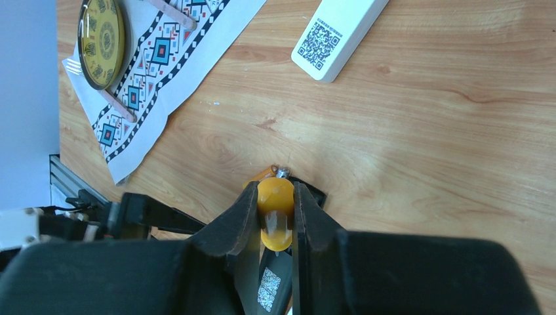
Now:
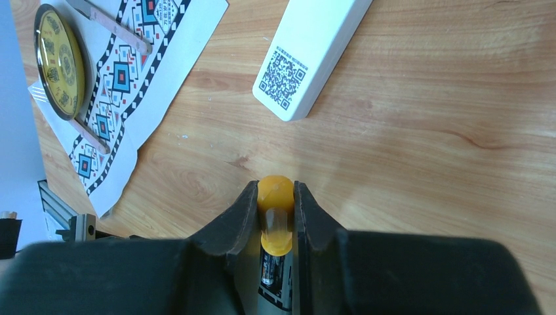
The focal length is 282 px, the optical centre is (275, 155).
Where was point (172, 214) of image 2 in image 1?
[191, 177]
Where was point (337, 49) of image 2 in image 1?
[367, 23]
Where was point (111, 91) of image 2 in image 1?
[150, 63]
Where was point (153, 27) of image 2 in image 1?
[200, 7]
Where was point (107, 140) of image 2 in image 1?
[136, 109]
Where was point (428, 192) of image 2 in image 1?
[430, 141]
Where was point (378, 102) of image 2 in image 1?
[395, 68]
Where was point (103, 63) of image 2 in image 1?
[145, 38]
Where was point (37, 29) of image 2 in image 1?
[85, 5]
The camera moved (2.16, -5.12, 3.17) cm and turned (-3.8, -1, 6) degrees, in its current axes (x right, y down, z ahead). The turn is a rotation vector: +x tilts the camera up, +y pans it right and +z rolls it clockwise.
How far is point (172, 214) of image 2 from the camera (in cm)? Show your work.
In image 1: (191, 177)
Lens distortion: small
Without the rotation = (191, 177) rotated by (3.8, 1, -6) degrees = (198, 167)
Disparity in y = 167 - 214 = -47 px
Pixels from centre = 167 - 155 = 12 px
Depth = (focal length × move down - pixels from centre × move ahead) / disparity = (282 × (-5.12) - 12 × 3.17) / (-47) = (-1443.84 - 38.04) / (-47) = -1481.88 / (-47) = 31.5 cm
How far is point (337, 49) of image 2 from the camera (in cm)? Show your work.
In image 1: (367, 23)
Lens distortion: small
Without the rotation = (367, 23) rotated by (3.8, 1, -6) degrees = (360, -11)
Disparity in y = -11 - 49 = -60 px
Pixels from centre = -11 - 155 = -166 px
Depth = (focal length × move down - pixels from centre × move ahead) / disparity = (282 × (-5.12) - (-166) × 3.17) / (-60) = (-1443.84 - (-526.22)) / (-60) = -917.62 / (-60) = 15.3 cm
